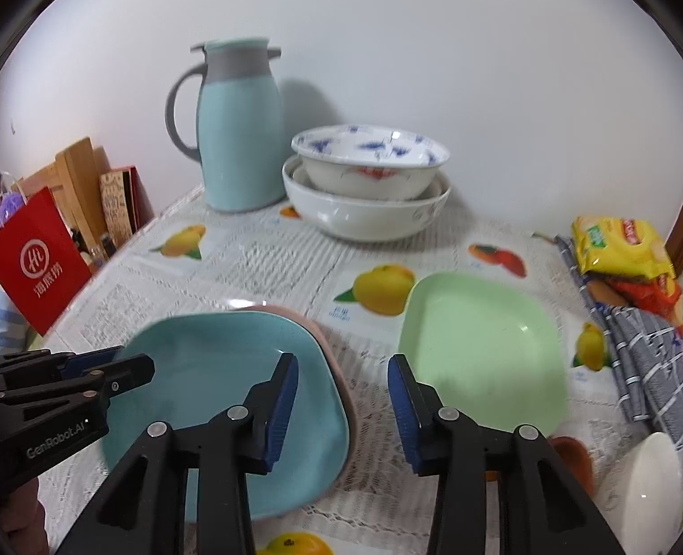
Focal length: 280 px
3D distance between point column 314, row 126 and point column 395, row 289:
30 cm
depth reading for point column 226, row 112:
27 cm
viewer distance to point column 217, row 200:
35 cm
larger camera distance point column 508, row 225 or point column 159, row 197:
point column 159, row 197
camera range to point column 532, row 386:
18 cm
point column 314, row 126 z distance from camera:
39 cm
